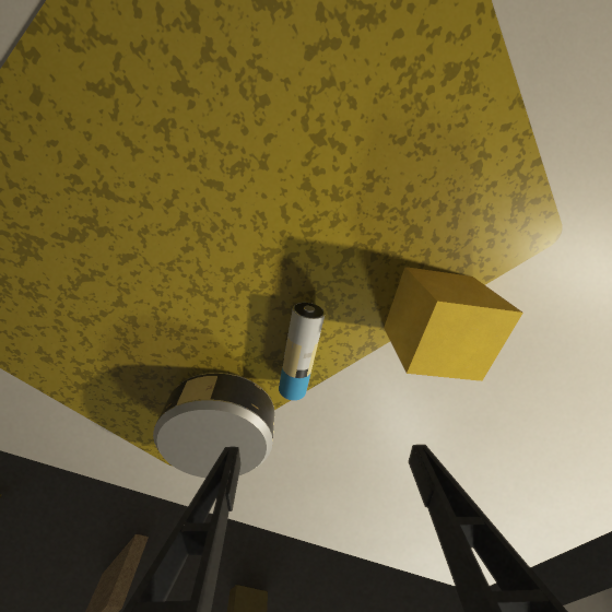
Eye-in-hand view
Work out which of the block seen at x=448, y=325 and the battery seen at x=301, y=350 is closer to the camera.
It looks like the block is nearer.
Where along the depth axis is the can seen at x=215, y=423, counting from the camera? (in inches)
I'd estimate 7.7 in.
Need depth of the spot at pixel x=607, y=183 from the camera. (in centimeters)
I'd estimate 16.5 cm.
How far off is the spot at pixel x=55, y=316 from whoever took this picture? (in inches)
The camera is 7.5 in from the spot at pixel x=55, y=316.
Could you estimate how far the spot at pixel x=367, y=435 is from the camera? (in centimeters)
About 26.3 cm from the camera.
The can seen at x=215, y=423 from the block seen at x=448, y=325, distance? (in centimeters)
approx 15.9 cm
